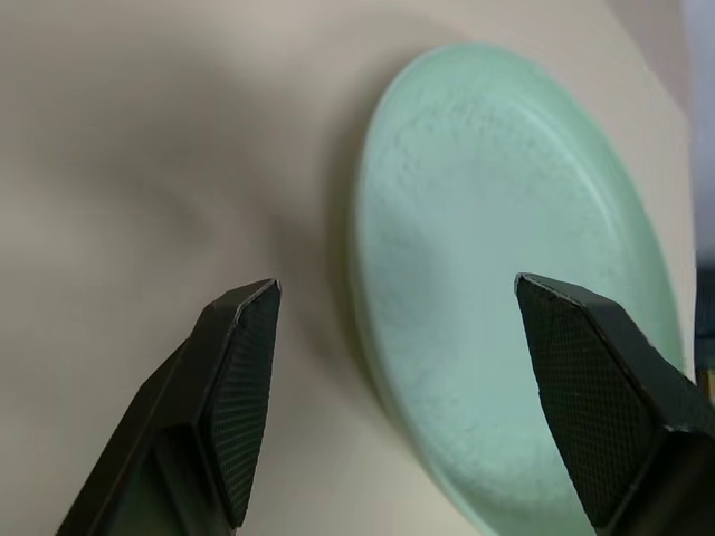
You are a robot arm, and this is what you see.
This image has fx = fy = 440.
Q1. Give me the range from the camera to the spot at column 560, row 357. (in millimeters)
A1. Around 82mm

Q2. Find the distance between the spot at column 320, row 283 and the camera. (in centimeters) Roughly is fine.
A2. Around 13cm

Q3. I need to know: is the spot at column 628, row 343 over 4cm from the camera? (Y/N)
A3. Y

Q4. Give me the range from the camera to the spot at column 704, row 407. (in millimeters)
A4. Around 58mm

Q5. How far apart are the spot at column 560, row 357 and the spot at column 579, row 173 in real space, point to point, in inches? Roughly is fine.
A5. Around 7in

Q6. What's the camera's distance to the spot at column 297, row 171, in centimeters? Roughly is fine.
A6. Around 14cm

